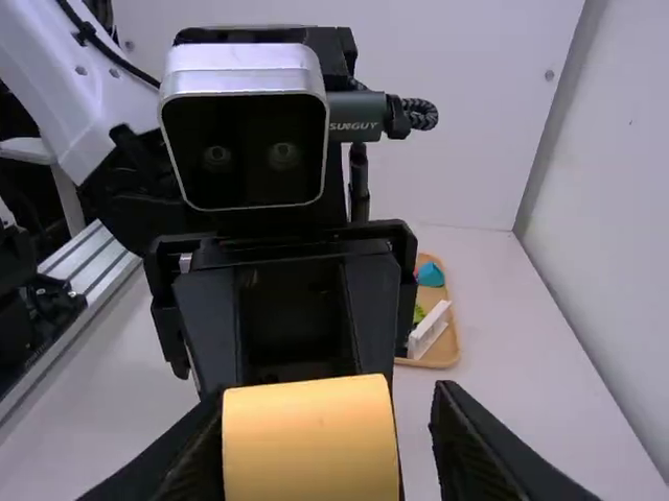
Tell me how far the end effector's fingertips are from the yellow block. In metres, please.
0.020 metres
